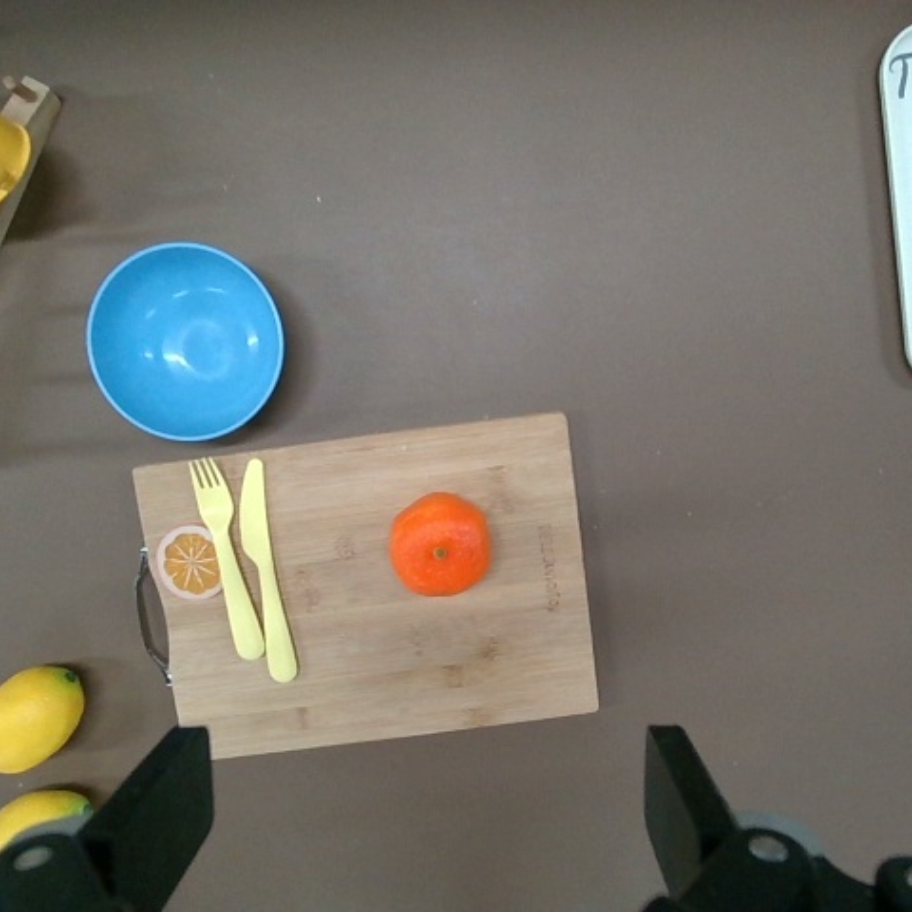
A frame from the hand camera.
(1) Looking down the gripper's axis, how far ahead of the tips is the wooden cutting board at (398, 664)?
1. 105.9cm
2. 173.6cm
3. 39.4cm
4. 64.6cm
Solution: 3
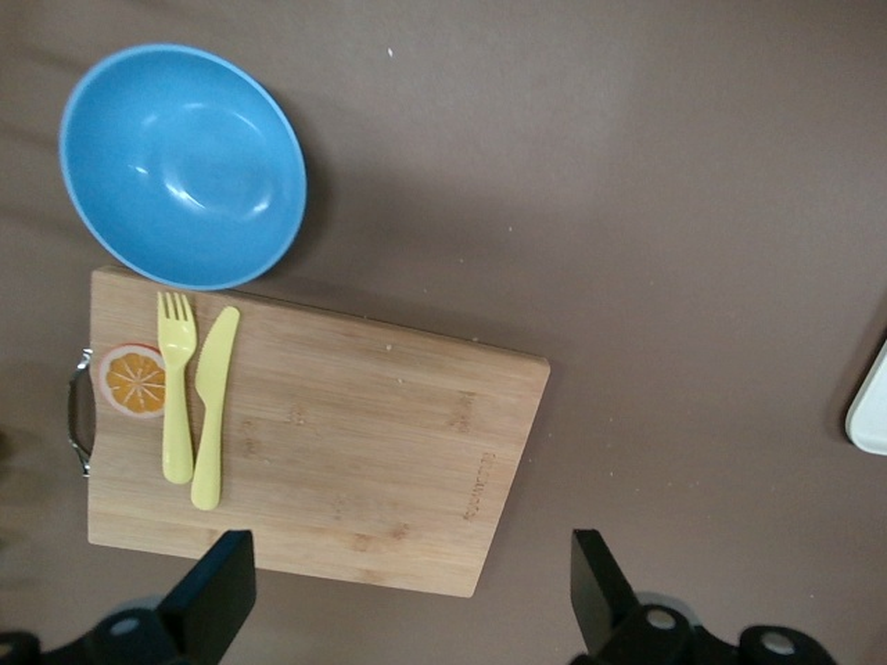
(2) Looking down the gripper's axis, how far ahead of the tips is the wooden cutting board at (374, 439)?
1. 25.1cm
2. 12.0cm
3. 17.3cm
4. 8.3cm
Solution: 1
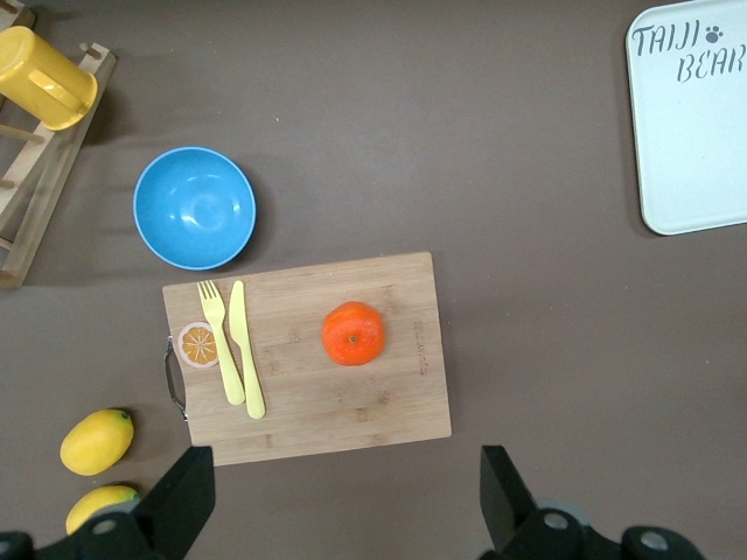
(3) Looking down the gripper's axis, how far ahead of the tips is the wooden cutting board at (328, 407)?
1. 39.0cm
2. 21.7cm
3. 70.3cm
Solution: 1
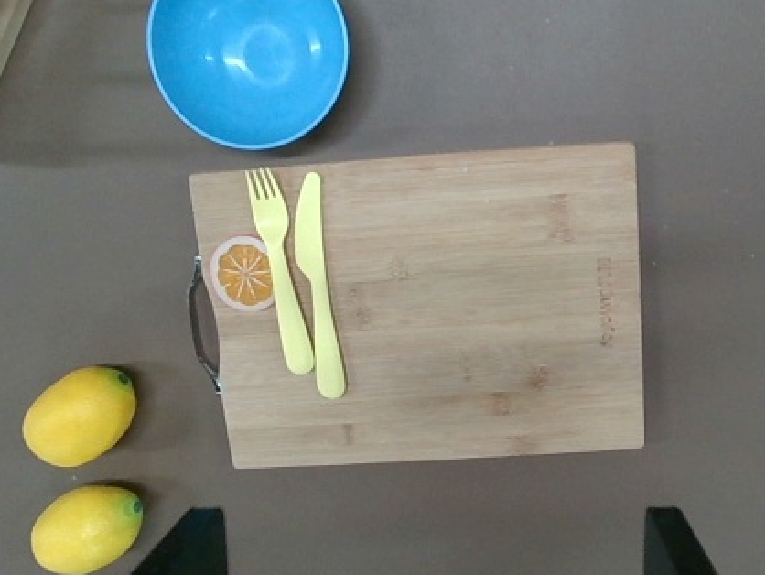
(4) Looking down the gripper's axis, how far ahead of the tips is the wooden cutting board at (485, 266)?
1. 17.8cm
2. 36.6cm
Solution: 2
